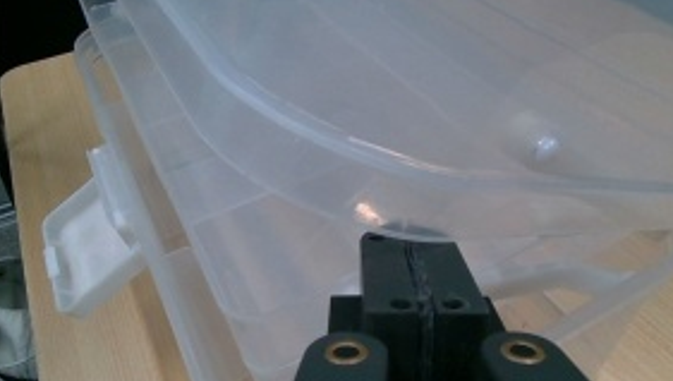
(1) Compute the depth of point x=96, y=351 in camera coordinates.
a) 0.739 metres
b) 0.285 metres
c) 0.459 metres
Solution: b) 0.285 metres
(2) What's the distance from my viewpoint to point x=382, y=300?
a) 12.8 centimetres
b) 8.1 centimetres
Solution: b) 8.1 centimetres
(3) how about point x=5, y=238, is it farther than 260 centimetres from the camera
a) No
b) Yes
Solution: a) No
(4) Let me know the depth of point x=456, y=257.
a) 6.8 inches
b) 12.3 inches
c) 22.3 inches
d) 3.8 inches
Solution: d) 3.8 inches
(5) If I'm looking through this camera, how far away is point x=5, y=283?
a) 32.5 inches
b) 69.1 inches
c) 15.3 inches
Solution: c) 15.3 inches
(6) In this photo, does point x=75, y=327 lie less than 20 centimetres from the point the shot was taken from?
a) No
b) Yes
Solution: a) No
